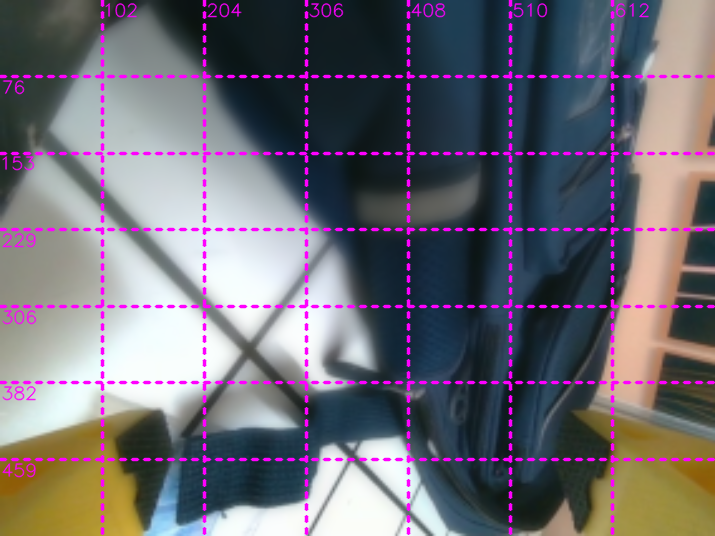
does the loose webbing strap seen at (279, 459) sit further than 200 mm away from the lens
no
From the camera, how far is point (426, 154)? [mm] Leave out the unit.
128
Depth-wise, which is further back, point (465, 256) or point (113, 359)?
point (465, 256)
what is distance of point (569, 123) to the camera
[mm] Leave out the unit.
171
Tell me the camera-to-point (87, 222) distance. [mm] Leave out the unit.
106
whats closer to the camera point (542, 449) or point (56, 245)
point (56, 245)
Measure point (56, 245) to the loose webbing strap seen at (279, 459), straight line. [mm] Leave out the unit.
92
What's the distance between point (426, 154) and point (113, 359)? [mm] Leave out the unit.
103
